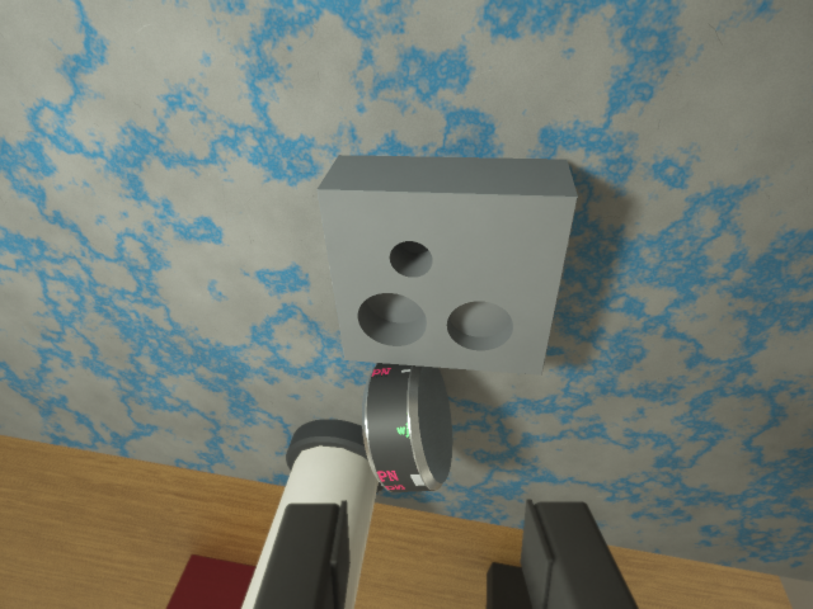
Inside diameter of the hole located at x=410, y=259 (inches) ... 0.8
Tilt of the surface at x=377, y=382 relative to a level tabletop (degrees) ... 86
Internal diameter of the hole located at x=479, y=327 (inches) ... 1.4
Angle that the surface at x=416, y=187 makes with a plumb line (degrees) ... 2
